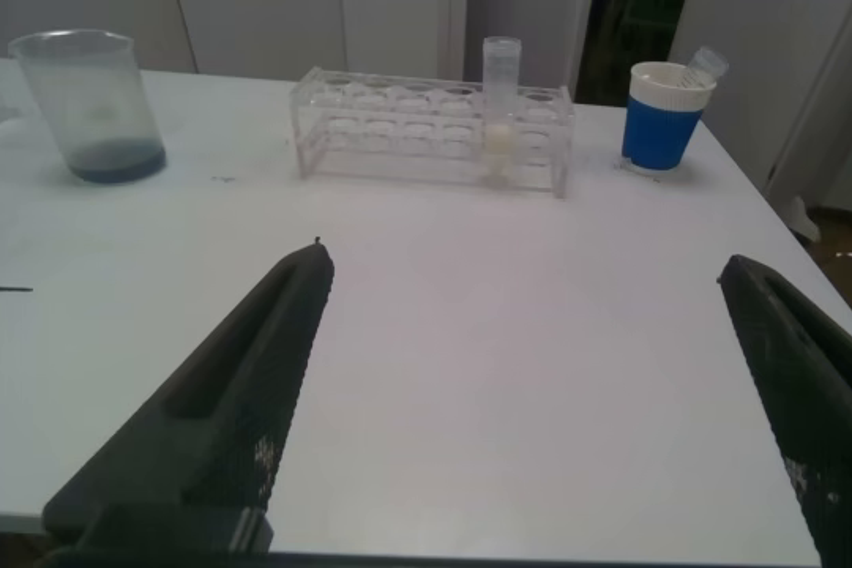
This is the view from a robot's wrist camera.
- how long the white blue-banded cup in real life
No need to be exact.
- 0.11 m.
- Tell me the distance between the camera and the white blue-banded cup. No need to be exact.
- 0.45 m.
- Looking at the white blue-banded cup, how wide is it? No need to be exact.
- 0.06 m.
